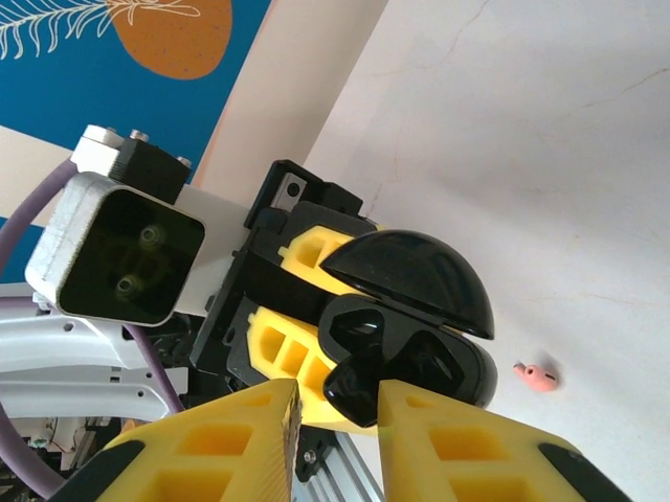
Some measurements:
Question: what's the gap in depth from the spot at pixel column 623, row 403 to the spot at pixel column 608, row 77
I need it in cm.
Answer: 6.0 cm

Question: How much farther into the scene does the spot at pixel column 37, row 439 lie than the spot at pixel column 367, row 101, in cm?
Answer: 54.6 cm

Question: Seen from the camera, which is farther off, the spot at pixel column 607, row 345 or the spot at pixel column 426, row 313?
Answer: The spot at pixel column 607, row 345

